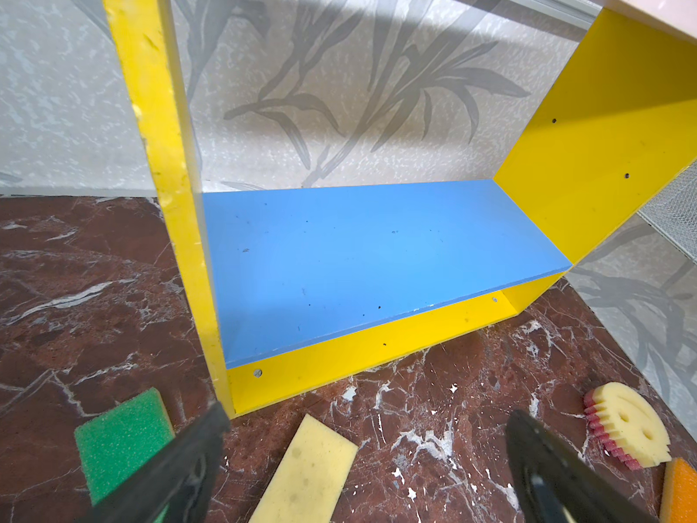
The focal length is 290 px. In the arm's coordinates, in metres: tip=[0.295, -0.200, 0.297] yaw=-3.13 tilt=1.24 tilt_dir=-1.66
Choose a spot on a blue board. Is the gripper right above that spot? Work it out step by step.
Blue board: pixel (332, 262)
Spot straight below the gripper: (285, 519)
Error right in the picture ≈ 0.006 m
Error up in the picture ≈ 0.197 m
Picture right, in the arm's axes = (cos(yaw), sin(yaw)) = (cos(-3.13), sin(-3.13)) = (-1.000, -0.012)
Picture up, in the arm's axes = (-sin(yaw), cos(yaw)) = (0.012, -1.000)
Move = error right × picture right + error up × picture up = 0.006 × (-1.000, -0.012) + 0.197 × (0.012, -1.000) = (-0.004, -0.197) m
Goal = tip + move = (0.295, -0.200) + (-0.004, -0.197) = (0.291, -0.397) m
Length of the move = √((-0.004)² + (-0.197)²) = 0.197 m
Lined up (within 0.02 m)? 0.197 ≥ 0.02, so no
